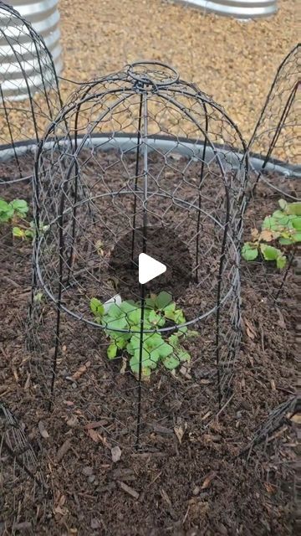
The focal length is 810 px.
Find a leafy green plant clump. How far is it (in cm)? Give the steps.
Position in the image: (150, 340)
Opposite edges: (90, 307), (190, 355)
Span in the image = √((190 − 90)² + (355 − 307)²) = 111 px
Physical span ≈ 12.2 cm
Depth = focal length × physical span / span in the image = 810 × 12.2 / 111 = 89.0 cm
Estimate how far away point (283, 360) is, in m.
0.974
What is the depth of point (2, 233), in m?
1.093
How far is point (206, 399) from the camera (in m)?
0.920
